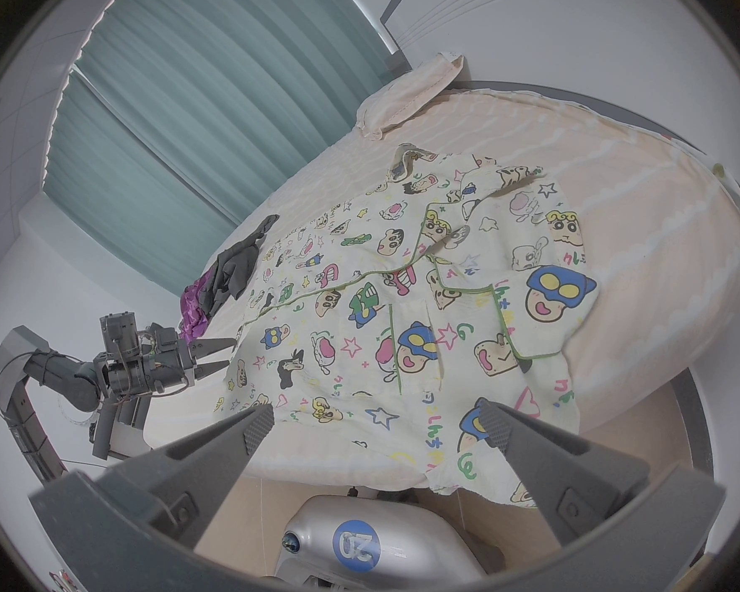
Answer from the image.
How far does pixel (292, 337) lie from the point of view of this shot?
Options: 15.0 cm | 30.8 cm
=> 30.8 cm
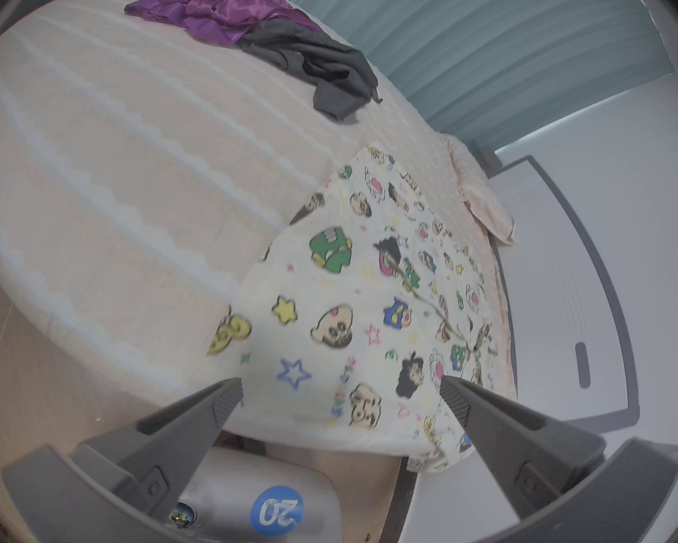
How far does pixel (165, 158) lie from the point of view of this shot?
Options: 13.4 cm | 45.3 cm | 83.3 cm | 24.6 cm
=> 13.4 cm
